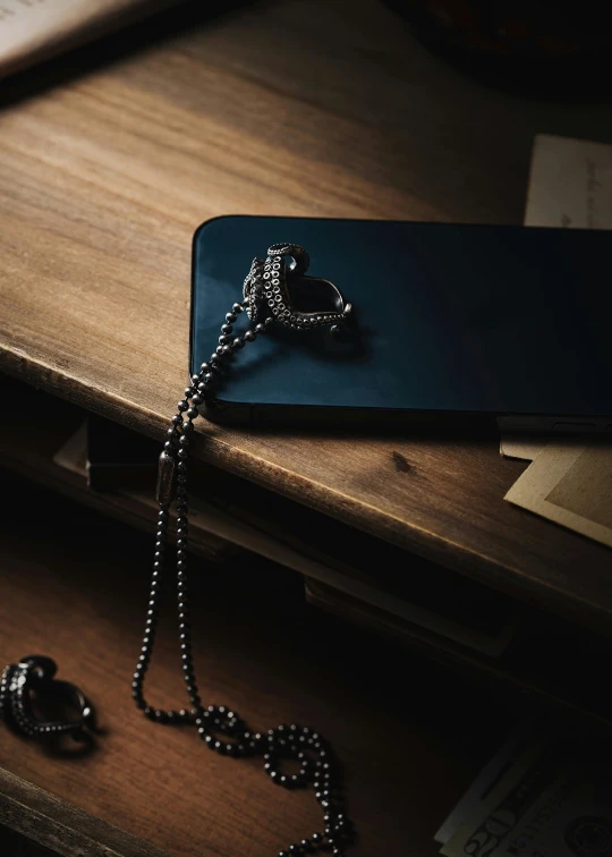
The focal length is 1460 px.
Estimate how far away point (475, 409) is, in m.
0.491
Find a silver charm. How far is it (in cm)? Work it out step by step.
Location: (291, 291)
Endpoints: (251, 270), (346, 320)
Span in the image = √((346 - 251)² + (320 - 270)²) = 107 px
True span ≈ 3.7 cm
Depth = focal length · true span / span in the image = 1460 · 3.7 / 107 = 50.5 cm
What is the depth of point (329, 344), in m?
0.502
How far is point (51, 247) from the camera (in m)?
0.548
